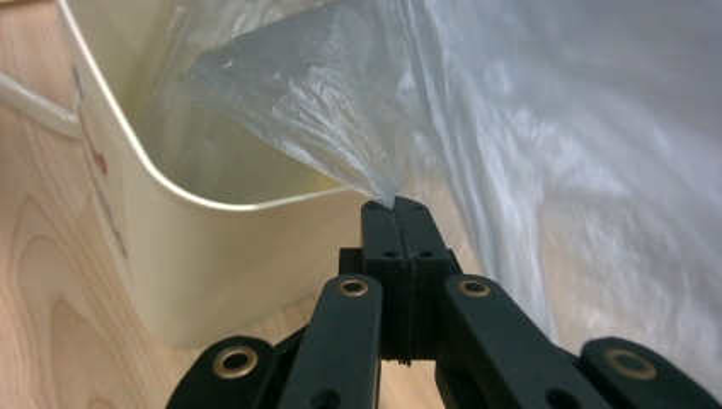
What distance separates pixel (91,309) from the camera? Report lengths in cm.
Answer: Roughly 19.9 centimetres.
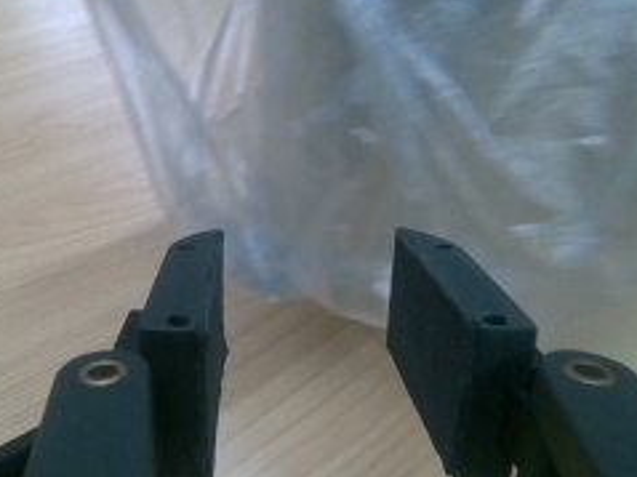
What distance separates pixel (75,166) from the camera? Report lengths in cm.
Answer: Roughly 26.8 centimetres.
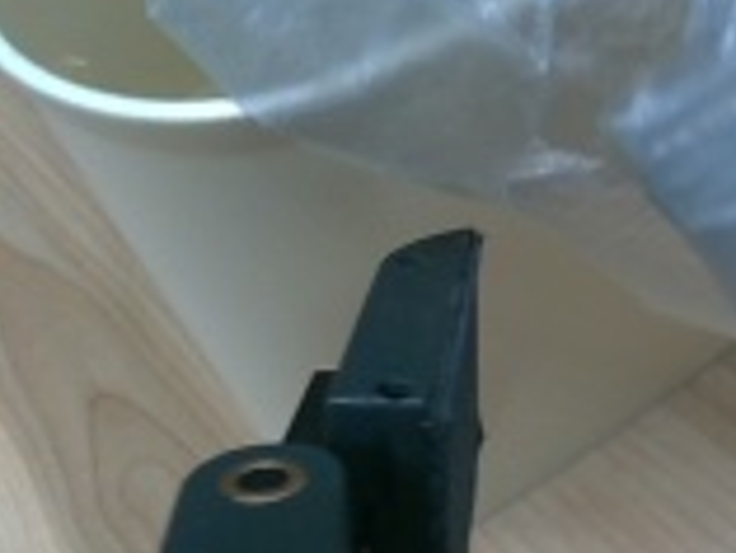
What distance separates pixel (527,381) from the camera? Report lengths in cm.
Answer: Roughly 18.2 centimetres.
